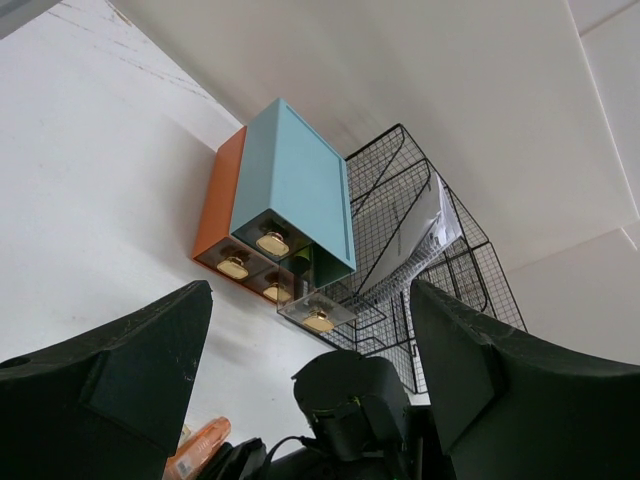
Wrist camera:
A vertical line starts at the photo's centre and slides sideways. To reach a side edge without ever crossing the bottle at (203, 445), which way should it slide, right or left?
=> right
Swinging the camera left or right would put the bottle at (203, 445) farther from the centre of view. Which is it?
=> right
